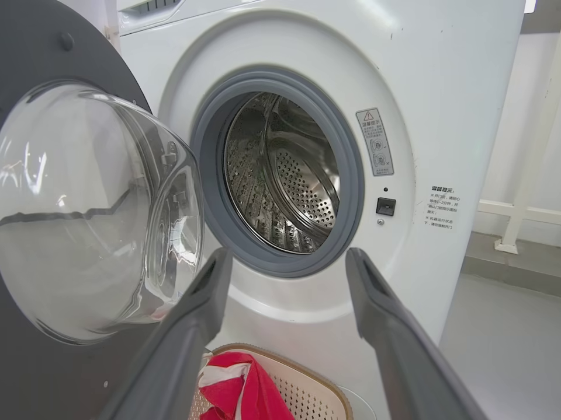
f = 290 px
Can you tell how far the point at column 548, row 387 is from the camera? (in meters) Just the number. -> 0.605
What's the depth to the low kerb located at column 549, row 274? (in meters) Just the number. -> 0.931
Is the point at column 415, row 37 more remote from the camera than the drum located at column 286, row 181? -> no
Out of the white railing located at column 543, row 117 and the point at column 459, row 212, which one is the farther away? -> white railing located at column 543, row 117
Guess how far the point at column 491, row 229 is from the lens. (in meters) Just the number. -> 1.040
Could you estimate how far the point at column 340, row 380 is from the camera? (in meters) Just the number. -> 0.473
